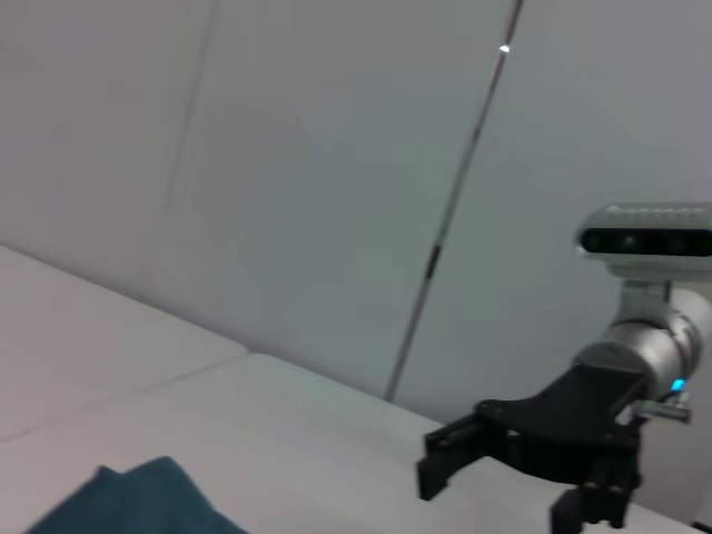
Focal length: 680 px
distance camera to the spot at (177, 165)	911 mm
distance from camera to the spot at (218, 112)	883 mm
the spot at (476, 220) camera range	779 mm
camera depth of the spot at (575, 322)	751 mm
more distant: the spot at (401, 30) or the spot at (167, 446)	the spot at (401, 30)
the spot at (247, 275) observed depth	887 mm
